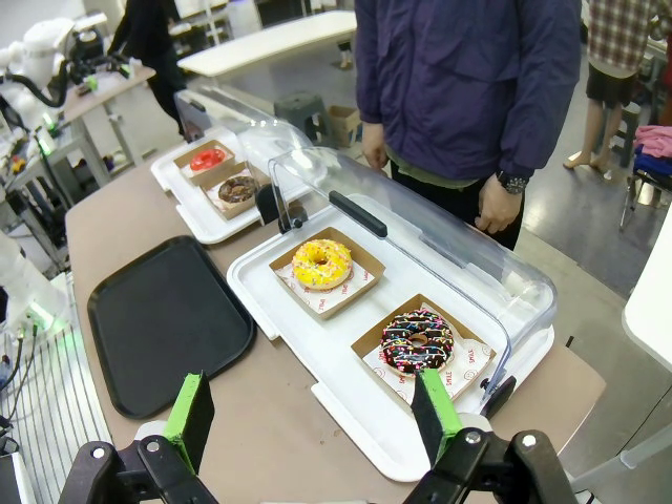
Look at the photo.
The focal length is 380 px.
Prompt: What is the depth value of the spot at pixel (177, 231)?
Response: ~74.4 cm

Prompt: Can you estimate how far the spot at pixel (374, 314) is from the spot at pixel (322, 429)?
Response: ~17.6 cm

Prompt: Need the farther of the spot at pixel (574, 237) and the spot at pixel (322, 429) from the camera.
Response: the spot at pixel (574, 237)

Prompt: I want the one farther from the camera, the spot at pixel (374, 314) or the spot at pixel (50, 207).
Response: the spot at pixel (50, 207)

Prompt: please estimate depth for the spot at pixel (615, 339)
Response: ~114.0 cm

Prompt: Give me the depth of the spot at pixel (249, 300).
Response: ~56.1 cm

